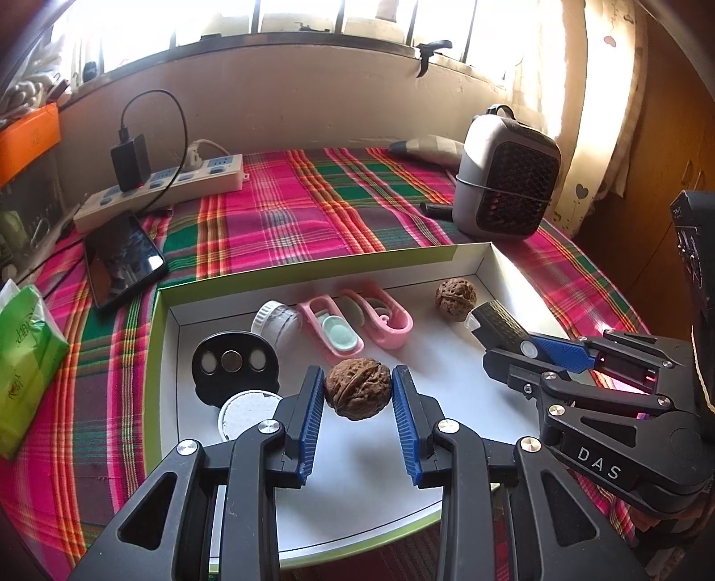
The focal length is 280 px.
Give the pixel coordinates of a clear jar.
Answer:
(275, 320)

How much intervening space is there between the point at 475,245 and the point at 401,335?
3.95 inches

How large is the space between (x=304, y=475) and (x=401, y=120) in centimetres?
56.3

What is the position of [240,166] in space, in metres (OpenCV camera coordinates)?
(-0.141, -0.167, 0.282)

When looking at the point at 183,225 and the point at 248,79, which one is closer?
the point at 183,225

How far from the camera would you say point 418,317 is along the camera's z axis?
185 millimetres

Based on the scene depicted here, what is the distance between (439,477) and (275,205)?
27.8cm

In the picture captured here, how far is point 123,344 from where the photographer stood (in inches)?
5.42

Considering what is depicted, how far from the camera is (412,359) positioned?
0.16 metres

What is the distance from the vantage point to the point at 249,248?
215mm

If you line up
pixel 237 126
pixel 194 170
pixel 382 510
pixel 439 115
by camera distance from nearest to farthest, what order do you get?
pixel 382 510 → pixel 194 170 → pixel 237 126 → pixel 439 115

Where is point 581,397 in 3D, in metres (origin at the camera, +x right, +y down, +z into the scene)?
(0.093, 0.039, 0.081)

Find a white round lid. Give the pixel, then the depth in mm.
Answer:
(246, 414), 98 mm

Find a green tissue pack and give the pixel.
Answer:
(27, 371)

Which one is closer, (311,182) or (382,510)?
(382,510)

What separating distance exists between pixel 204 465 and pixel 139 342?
13.4 centimetres

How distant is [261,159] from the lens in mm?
362

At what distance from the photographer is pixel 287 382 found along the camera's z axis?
0.14 meters

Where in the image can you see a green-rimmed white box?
(163, 340)

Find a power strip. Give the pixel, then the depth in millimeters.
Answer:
(174, 191), 251 millimeters

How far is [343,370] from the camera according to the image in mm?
114

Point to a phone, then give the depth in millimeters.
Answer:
(123,262), 177 millimeters

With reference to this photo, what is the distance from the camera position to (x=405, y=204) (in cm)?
30.1
